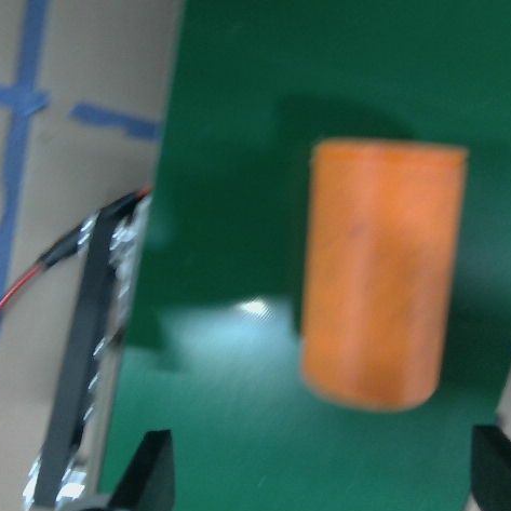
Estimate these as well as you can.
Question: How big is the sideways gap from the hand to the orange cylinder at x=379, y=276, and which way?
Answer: Right 1.9 centimeters.

